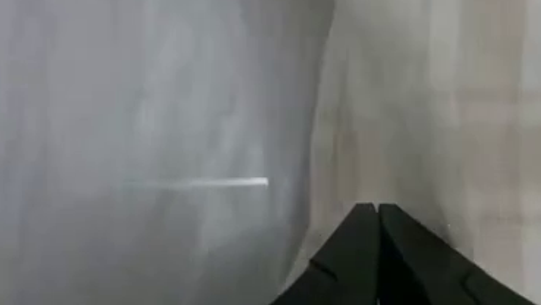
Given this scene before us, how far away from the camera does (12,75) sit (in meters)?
0.113

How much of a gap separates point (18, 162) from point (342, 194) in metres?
0.075

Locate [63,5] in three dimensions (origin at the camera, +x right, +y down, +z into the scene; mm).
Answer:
(-48, -35, 118)

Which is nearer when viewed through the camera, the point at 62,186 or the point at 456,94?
the point at 62,186

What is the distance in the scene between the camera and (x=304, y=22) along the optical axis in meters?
0.132

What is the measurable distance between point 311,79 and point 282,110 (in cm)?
1.2

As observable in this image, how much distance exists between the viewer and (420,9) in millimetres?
140

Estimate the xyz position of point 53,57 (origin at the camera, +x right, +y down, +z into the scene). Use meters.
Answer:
(-0.049, -0.022, 0.116)

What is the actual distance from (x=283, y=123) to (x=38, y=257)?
62 mm

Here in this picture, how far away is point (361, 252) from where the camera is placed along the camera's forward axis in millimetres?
77

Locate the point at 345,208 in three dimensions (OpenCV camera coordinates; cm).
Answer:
(2.0, 1.5, 12.5)

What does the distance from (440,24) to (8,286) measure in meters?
0.130

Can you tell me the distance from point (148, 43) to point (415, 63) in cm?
7.4

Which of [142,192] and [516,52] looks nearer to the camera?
[142,192]

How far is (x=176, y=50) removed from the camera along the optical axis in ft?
0.403

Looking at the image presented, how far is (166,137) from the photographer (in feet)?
0.389

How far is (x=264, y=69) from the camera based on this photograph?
128 mm

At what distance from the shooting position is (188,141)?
0.120 m

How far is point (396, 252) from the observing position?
0.268 feet

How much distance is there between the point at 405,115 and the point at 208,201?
0.195ft

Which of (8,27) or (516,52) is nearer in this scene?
(8,27)
